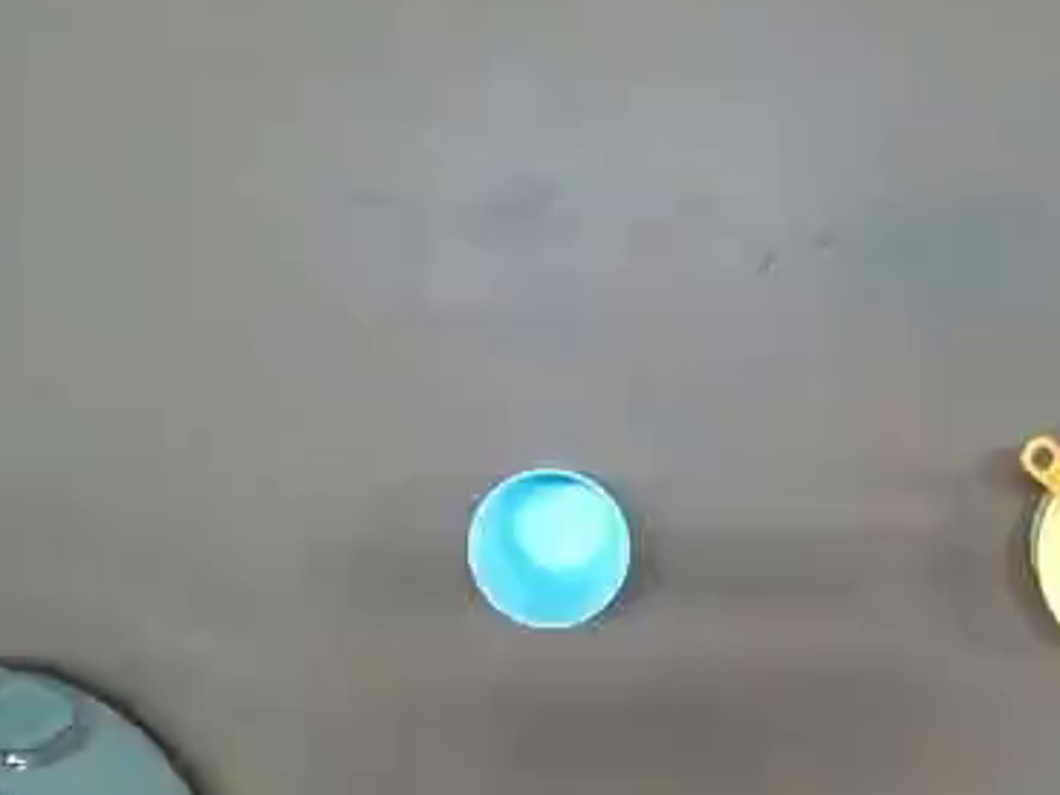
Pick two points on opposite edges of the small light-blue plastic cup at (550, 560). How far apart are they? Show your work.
Actual size ≈ 8.4 cm
Opposite edges: (550, 469), (550, 628)
Apparent size = 628 - 469 = 159 px
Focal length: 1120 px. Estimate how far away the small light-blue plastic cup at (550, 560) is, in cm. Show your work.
Distance = focal length * actual size / apparent size = 1120 * 8.4 / 159 = 59.2 cm
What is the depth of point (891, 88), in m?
0.579
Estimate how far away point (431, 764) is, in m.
0.631
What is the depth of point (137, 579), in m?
0.616
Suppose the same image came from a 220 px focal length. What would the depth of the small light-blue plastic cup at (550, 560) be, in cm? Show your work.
Distance = focal length * actual size / apparent size = 220 * 8.4 / 159 = 11.6 cm
